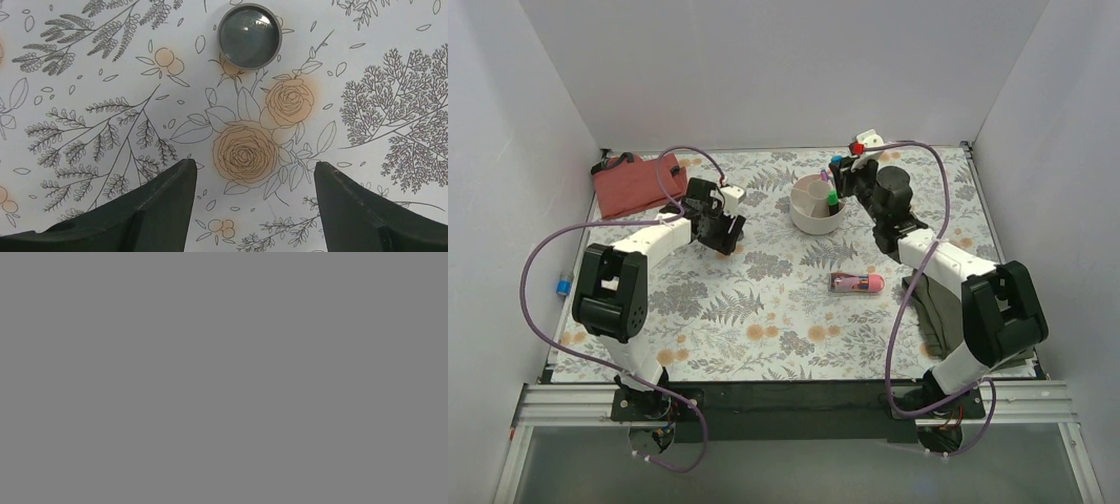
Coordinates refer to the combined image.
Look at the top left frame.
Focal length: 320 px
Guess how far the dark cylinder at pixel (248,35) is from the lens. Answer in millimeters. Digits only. 165
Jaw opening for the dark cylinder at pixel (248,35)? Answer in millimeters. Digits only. 32
